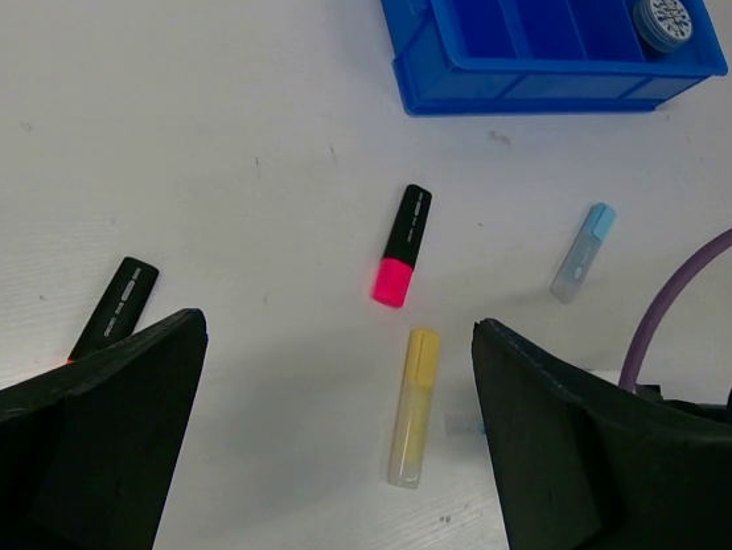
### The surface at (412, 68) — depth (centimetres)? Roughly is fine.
44 centimetres.

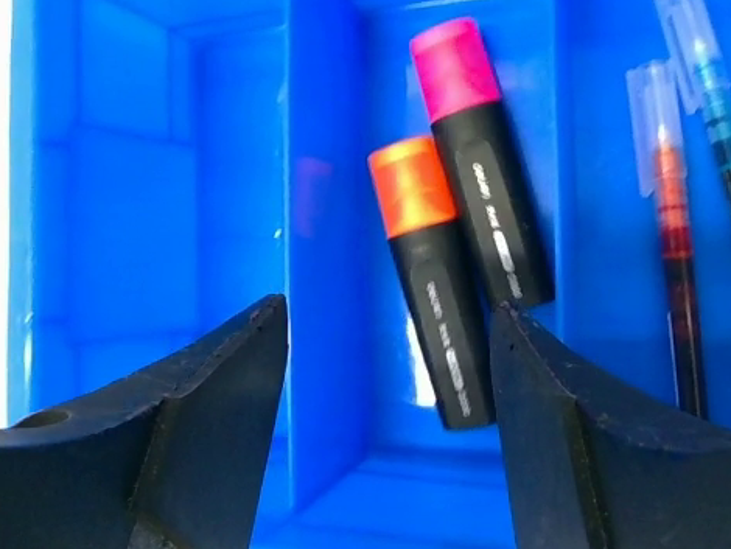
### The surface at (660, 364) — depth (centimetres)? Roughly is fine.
20 centimetres.

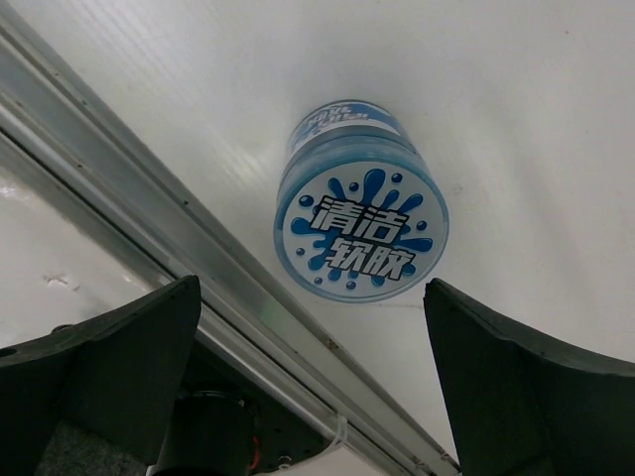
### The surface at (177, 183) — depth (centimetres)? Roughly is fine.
21 centimetres.

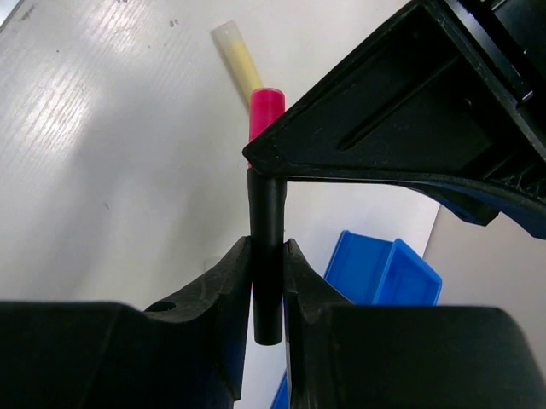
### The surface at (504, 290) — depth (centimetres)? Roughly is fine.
57 centimetres.

